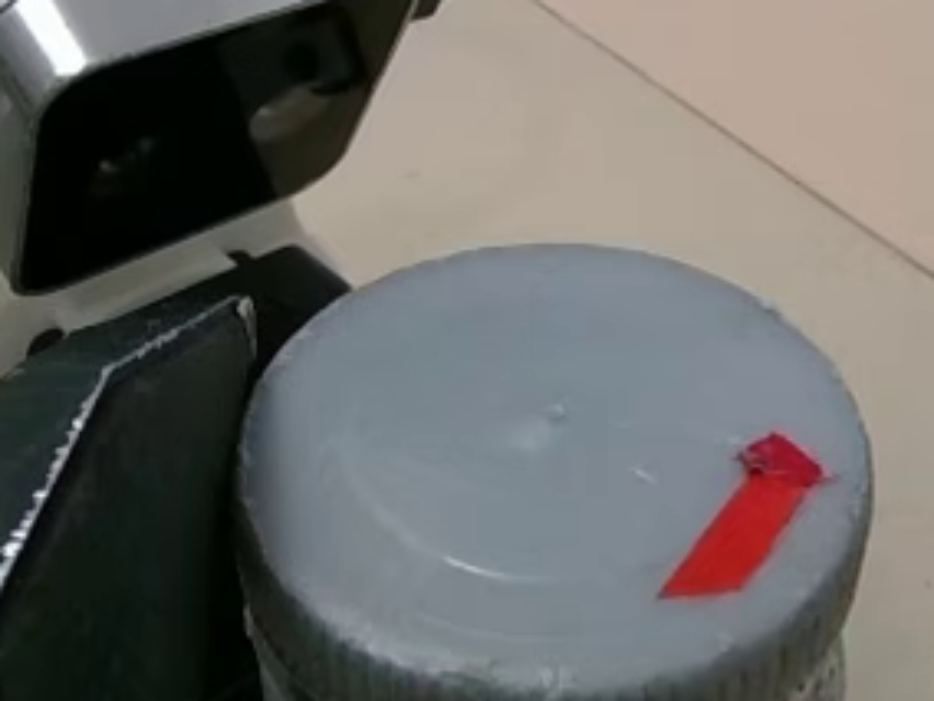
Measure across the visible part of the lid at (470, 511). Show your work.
Physical span ≈ 4.6 cm
Opposite edges: (241, 511), (869, 511)
Span in the image = 869 − 241 = 628 px
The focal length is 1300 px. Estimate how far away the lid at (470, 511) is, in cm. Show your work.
Depth = focal length × physical span / span in the image = 1300 × 4.6 / 628 = 9.5 cm
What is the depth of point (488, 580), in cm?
8.9
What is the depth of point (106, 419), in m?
0.072
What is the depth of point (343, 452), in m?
0.098
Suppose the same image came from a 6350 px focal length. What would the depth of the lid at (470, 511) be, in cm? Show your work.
Depth = focal length × physical span / span in the image = 6350 × 4.6 / 628 = 46.5 cm
